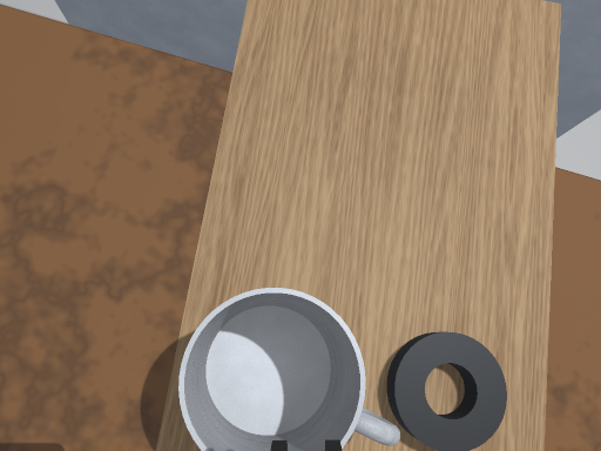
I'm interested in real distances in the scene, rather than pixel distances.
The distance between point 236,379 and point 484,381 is 149mm.
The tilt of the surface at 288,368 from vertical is 90 degrees.
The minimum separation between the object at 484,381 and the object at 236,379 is 17mm.
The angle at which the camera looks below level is 77 degrees.
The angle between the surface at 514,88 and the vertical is 90 degrees.
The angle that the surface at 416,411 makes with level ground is 0 degrees.
